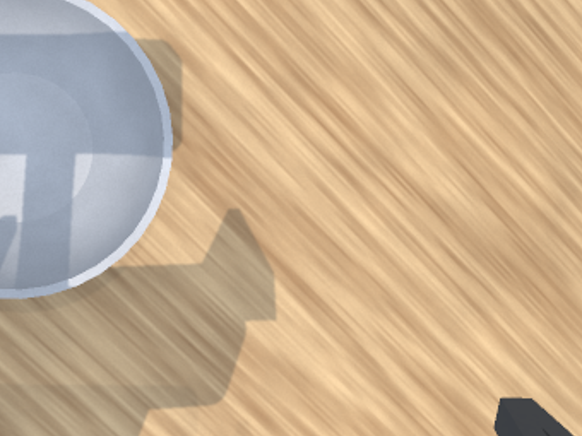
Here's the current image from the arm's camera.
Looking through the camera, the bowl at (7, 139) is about 0.26 m away.
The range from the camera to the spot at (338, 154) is 0.30 m.
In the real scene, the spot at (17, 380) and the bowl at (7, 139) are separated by 0.09 m, point to point.
